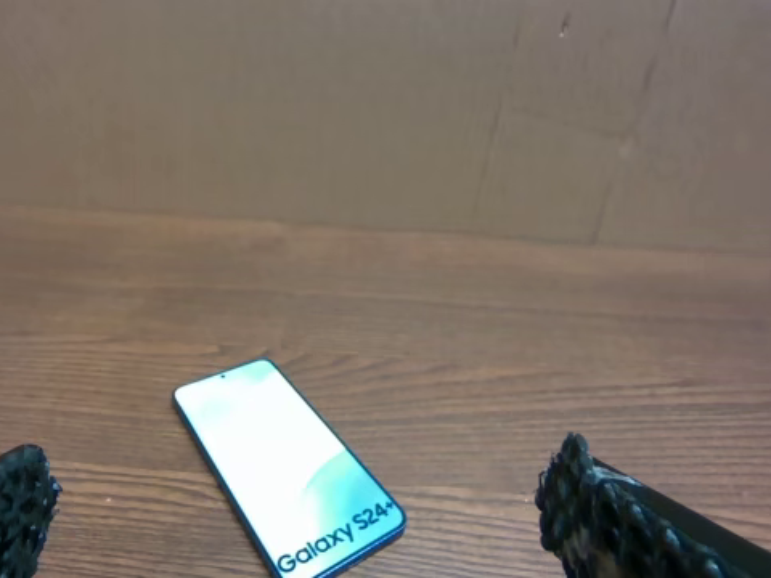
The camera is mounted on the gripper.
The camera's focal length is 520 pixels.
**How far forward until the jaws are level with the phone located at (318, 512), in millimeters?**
121 millimeters

